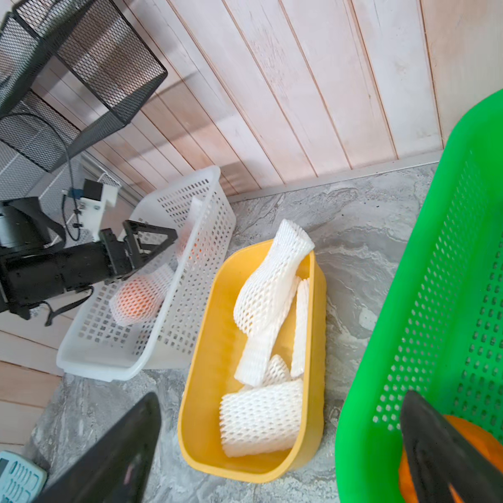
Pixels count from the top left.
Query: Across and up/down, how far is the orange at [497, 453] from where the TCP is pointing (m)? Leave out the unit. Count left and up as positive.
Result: (-0.134, -0.098)
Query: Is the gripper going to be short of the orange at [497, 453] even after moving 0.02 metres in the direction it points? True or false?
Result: True.
